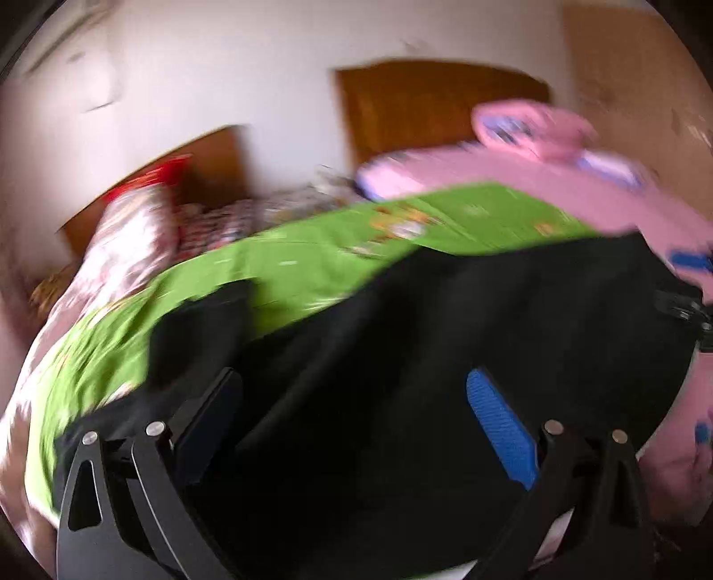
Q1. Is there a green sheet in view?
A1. Yes.

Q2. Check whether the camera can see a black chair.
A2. No.

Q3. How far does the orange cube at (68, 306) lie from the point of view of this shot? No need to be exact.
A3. I can't find the orange cube in this picture.

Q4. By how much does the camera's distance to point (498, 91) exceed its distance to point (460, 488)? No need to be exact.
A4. Around 116 cm.

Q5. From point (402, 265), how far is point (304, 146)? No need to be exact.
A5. Around 139 cm.

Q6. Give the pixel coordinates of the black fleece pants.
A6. (446, 321)

